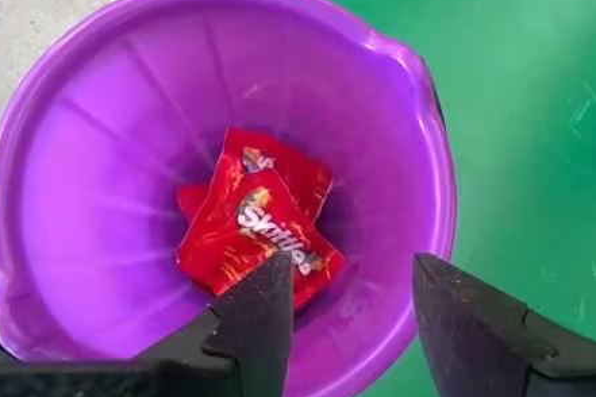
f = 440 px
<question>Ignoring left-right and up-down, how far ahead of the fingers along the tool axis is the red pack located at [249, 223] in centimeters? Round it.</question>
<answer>11 centimeters</answer>
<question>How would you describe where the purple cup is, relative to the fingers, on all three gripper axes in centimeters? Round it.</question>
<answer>left by 5 centimeters, then up by 5 centimeters, then forward by 11 centimeters</answer>
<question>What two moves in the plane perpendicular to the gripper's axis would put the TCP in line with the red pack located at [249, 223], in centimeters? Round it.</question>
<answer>left by 4 centimeters, then down by 4 centimeters</answer>
